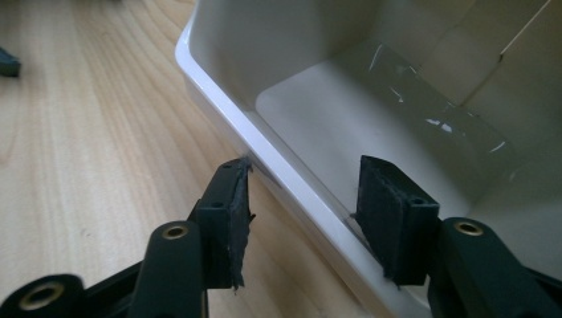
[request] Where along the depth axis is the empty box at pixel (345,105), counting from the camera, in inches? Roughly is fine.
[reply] 8 inches
